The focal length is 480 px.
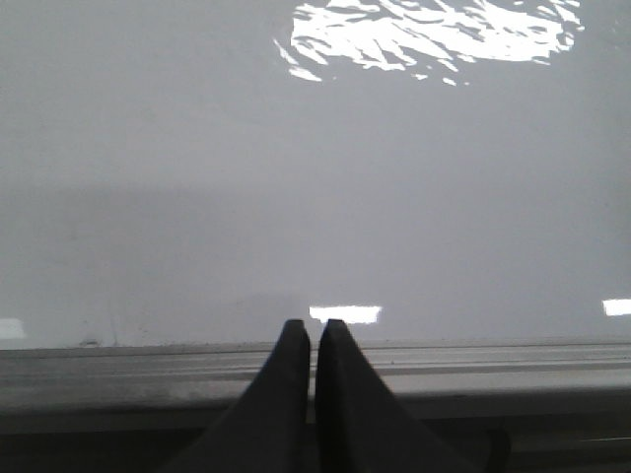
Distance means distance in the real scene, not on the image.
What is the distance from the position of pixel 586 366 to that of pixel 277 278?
11.0 cm

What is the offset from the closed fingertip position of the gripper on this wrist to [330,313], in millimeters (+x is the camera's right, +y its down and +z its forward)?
(5, 0, 49)

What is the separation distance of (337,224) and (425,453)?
0.355ft

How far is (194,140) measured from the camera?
168 mm

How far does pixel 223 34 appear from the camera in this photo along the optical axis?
17.4 centimetres

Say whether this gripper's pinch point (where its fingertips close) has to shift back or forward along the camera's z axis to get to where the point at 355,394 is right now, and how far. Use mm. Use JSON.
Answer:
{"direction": "back", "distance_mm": 36}

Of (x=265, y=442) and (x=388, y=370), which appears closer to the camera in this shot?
(x=265, y=442)

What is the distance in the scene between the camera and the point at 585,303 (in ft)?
0.572

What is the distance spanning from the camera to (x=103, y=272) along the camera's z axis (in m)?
0.160

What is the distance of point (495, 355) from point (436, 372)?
0.021m

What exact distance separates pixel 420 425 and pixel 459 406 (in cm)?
9.9

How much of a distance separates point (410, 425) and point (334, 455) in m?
0.014

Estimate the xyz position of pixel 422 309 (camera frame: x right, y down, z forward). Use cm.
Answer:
(3.7, 3.2, 16.8)

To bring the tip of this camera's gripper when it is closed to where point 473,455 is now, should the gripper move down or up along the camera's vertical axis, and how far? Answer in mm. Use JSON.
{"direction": "down", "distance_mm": 45}

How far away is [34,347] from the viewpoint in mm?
155

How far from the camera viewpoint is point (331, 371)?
89 mm

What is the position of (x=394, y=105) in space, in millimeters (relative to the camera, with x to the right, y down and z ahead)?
(29, -41, 181)

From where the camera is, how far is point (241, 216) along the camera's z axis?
0.546ft

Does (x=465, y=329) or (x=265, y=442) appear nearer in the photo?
(x=265, y=442)

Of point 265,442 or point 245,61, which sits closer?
point 265,442

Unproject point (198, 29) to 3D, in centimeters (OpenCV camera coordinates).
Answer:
(-4.1, -6.6, 17.3)

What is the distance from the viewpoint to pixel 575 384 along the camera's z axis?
0.166m

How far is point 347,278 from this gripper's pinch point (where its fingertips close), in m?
0.053

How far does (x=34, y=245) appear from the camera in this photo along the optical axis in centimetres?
15.9

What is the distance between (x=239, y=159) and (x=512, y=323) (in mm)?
111
